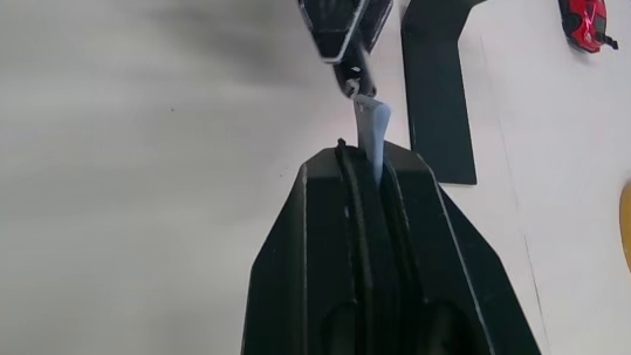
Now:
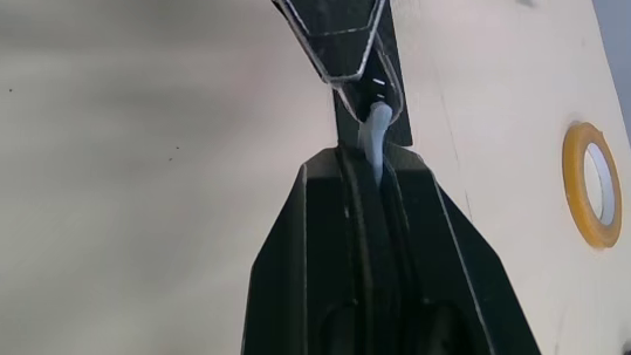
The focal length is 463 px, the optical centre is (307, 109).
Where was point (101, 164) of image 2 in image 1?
[238, 170]
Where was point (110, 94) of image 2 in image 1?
[246, 116]
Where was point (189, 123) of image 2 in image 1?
[300, 145]
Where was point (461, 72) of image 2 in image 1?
[522, 121]
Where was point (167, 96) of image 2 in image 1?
[286, 122]
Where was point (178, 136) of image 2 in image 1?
[292, 154]
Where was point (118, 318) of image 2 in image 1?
[245, 295]
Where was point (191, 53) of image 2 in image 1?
[304, 88]
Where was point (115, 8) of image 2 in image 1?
[252, 50]
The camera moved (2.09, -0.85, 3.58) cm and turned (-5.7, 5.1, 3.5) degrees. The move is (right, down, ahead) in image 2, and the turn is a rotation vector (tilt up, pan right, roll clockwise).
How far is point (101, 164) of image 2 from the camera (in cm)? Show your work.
Same point in image 1: (238, 170)
Lens distortion: small
Corrected for the turn = (238, 170) rotated by (5.7, -5.1, -3.5) degrees = (198, 130)
Disparity in x = 198 - 101 = 97 px
Pixels from centre = 198 - 307 = -109 px
Depth = (focal length · move right - pixels from centre · move ahead) / disparity = (463 · 2.09 - (-109) · 3.58) / 97 = (967.67 - (-390.22)) / 97 = 1357.89 / 97 = 14.0 cm
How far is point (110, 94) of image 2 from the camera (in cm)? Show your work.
Same point in image 1: (246, 116)
Lens distortion: small
Corrected for the turn = (246, 116) rotated by (5.7, -5.1, -3.5) degrees = (202, 75)
Disparity in x = 202 - 110 = 92 px
Pixels from centre = 202 - 307 = -105 px
Depth = (focal length · move right - pixels from centre · move ahead) / disparity = (463 · 2.09 - (-105) · 3.58) / 92 = (967.67 - (-375.9)) / 92 = 1343.57 / 92 = 14.6 cm
